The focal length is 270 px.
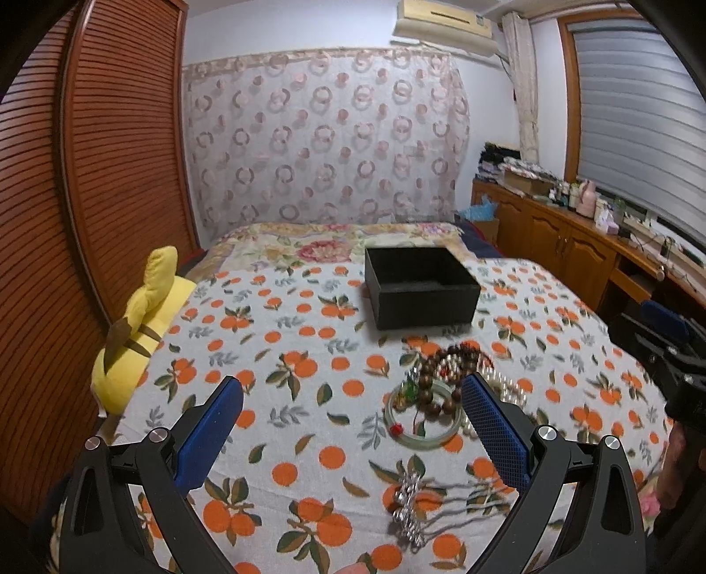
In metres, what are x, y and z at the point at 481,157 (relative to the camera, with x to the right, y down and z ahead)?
(1.132, -1.261, 1.962)

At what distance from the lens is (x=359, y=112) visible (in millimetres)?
1733

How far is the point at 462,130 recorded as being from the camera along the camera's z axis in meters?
1.820

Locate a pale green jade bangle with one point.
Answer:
(424, 420)

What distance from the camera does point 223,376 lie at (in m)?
0.258

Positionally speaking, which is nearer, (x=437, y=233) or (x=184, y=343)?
(x=184, y=343)

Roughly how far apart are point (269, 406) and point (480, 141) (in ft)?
8.332

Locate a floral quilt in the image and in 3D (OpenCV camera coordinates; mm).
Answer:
[336, 243], at (-82, -277, 1304)

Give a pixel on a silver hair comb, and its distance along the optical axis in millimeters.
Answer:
[408, 508], 142 millimeters

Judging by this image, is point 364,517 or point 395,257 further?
point 395,257

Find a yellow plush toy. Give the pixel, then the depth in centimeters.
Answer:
[137, 331], 42.8 centimeters

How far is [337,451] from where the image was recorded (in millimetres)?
196

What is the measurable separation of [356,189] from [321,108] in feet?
2.392

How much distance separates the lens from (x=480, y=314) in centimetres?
35.0

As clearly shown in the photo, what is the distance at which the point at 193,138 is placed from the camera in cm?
161.8

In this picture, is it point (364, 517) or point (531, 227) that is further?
point (531, 227)

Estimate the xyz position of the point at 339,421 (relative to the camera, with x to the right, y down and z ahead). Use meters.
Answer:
(-0.012, 0.105, 0.221)

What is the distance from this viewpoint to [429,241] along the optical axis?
4.384 feet

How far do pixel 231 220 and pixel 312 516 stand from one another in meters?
2.304

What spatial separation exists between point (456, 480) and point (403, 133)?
2.245 m

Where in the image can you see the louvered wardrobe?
[88,199]

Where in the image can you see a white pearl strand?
[508, 389]

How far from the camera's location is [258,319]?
34.2cm
